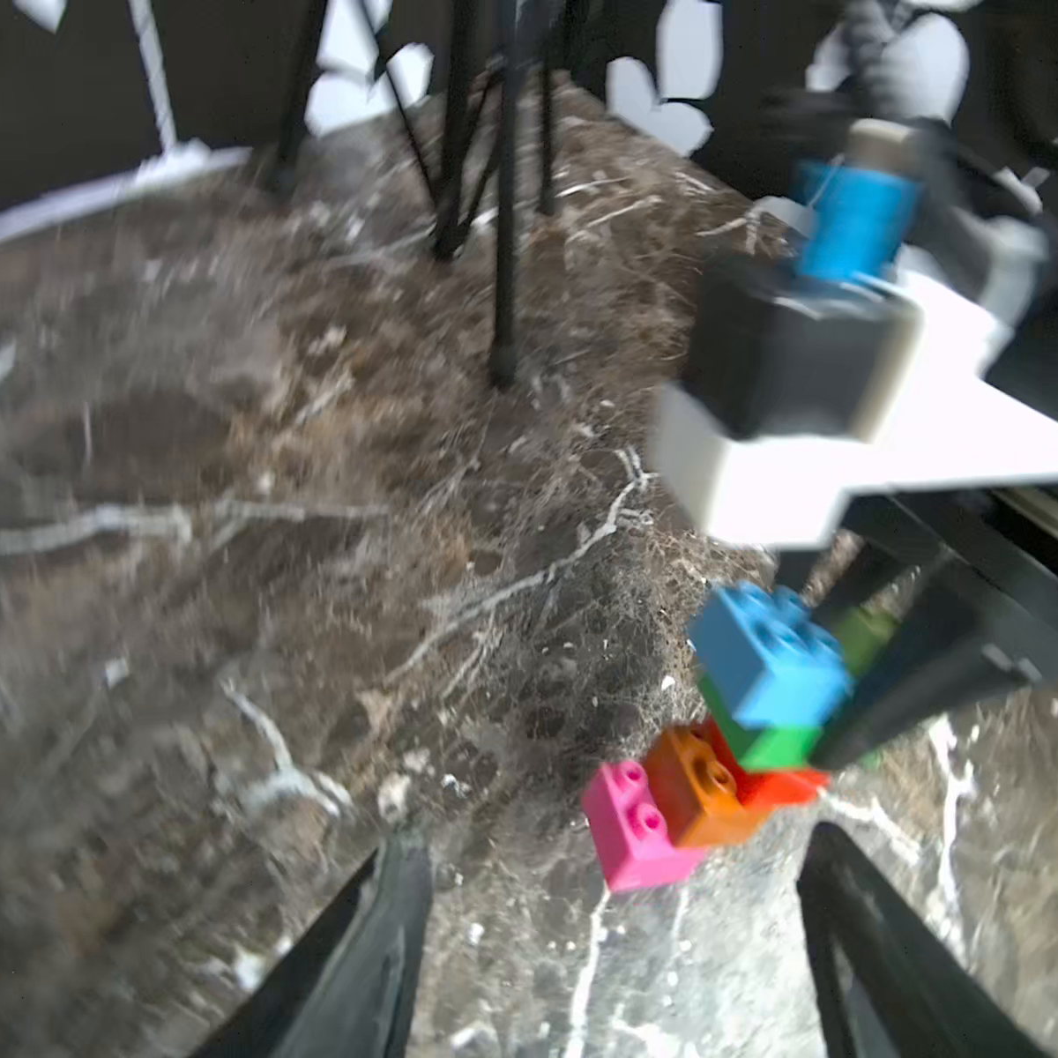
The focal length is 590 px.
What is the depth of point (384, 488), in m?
0.32
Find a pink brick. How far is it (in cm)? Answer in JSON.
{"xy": [639, 857], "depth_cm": 18.5}
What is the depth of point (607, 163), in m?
0.59
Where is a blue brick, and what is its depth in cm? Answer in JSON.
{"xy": [769, 655], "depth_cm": 15.4}
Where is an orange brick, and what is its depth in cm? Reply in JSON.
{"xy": [692, 787], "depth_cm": 18.8}
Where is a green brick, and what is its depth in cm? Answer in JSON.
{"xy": [763, 747], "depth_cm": 17.0}
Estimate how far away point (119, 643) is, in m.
0.25
